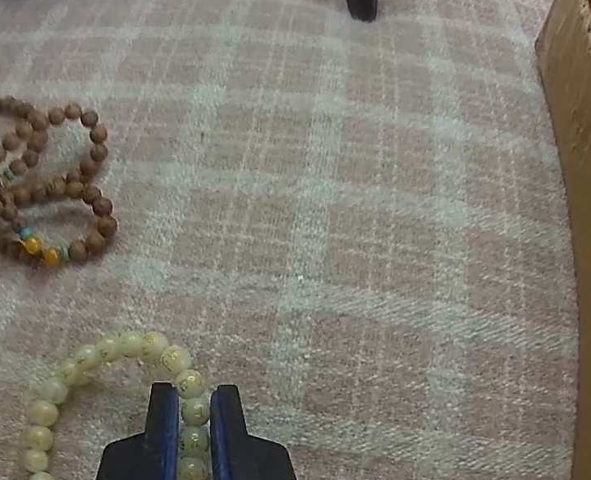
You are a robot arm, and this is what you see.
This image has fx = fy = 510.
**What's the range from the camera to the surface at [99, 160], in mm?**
171 mm

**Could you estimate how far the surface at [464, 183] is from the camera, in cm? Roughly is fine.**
18 cm

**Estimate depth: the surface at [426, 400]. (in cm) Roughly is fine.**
14 cm

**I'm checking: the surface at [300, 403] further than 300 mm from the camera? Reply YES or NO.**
NO

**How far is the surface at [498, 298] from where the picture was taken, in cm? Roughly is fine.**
16 cm

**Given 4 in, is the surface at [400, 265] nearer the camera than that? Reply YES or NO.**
NO

